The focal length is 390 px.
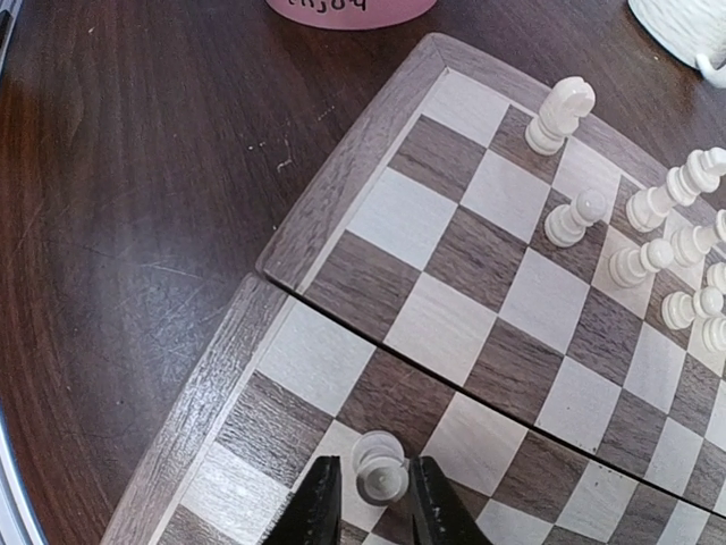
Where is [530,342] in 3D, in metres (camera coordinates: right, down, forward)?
(0.057, 0.026, 0.126)

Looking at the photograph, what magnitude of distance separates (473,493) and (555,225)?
0.100m

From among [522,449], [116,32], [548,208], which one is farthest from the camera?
[116,32]

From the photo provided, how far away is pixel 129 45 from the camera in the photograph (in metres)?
0.193

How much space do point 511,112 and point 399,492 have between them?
0.151m

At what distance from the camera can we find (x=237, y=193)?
0.165 m

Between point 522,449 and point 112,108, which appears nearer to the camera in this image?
point 522,449

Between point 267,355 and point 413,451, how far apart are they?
0.190 feet

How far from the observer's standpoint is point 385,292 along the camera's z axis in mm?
130

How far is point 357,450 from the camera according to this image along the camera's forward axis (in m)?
0.112

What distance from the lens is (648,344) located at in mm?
127

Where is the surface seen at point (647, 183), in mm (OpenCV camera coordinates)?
(132, -41, 147)

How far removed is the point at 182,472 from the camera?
0.365ft

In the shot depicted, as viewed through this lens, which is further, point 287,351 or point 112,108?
point 112,108

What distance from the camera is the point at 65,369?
0.462 ft

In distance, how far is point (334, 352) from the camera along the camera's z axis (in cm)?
12.4

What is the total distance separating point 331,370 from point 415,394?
0.094ft

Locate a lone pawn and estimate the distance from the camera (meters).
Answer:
(380, 469), 0.087 meters
